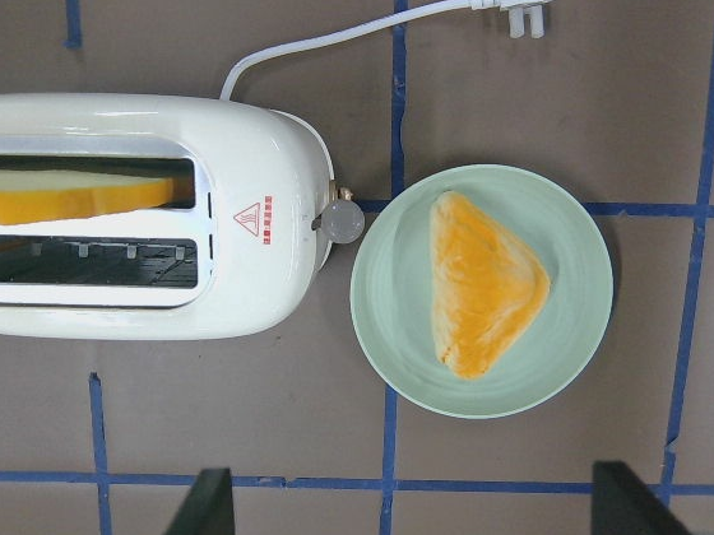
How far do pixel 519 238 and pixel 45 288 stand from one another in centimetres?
32.1

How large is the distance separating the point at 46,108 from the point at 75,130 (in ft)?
0.06

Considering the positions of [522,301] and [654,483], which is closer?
[522,301]

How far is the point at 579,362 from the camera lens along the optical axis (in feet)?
1.52

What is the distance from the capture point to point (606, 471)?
0.14 meters

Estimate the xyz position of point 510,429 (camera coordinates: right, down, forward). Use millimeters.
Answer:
(130, 138, 498)

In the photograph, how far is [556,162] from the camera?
0.45 m

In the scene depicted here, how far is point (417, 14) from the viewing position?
43.0 cm

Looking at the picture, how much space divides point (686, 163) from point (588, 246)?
10.1cm

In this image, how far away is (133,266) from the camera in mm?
377

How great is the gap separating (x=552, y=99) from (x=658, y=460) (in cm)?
31.8

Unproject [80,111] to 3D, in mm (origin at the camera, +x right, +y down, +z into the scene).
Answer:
(-140, -79, 300)

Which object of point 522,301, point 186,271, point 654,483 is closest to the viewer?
point 186,271

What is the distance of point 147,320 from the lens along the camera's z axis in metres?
0.32

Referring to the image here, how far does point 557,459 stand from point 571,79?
0.31 meters

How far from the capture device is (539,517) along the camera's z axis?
0.51m

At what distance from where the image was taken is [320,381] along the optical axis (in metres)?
0.49

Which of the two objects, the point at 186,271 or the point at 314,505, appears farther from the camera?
the point at 314,505

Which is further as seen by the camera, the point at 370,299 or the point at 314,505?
the point at 314,505

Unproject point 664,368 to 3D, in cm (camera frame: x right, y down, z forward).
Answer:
(25.5, 8.4, 48.3)

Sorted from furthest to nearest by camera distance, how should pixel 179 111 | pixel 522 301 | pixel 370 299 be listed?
pixel 370 299, pixel 522 301, pixel 179 111

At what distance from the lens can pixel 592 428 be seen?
49.5cm

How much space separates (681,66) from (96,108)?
0.41m
